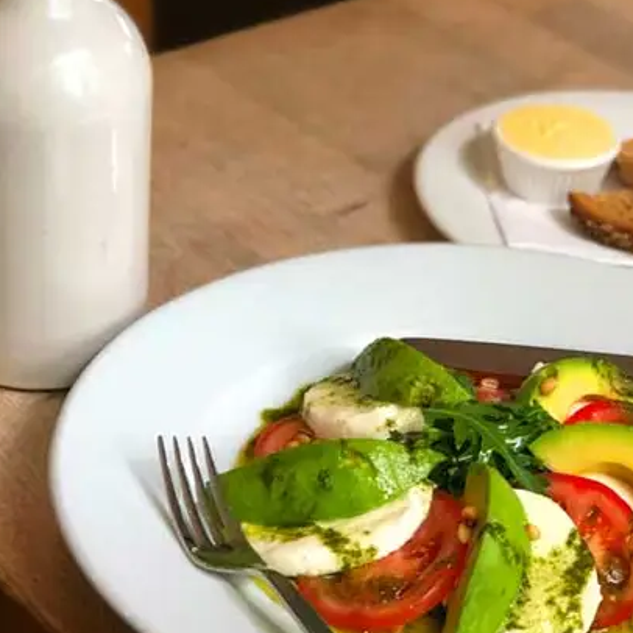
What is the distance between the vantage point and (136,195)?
0.85m

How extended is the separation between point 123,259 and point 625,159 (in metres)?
0.38

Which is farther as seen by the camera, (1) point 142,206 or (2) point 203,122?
(2) point 203,122

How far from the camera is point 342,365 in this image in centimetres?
90

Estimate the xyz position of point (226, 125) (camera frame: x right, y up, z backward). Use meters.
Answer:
(-0.06, 0.13, -1.13)

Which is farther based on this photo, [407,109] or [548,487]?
[407,109]

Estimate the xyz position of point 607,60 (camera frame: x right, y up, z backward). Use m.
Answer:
(0.21, 0.19, -1.27)

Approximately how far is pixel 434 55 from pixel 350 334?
1.27 ft

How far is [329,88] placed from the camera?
119 cm

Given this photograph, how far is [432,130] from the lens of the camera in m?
1.15

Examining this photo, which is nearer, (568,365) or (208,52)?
(568,365)

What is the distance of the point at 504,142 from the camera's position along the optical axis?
107 centimetres

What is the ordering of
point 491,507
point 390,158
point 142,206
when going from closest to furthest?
point 491,507 → point 142,206 → point 390,158

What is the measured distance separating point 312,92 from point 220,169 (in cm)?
13

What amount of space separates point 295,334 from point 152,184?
205mm

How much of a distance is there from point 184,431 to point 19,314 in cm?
10

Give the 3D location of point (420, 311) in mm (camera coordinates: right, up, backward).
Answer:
(56, 3, -932)

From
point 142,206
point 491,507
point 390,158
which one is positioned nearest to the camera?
point 491,507

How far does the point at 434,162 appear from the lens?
1083 millimetres

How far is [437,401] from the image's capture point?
2.59 feet

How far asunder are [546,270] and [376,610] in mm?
295

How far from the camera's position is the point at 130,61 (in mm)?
811

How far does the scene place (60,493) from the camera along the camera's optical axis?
0.76 m
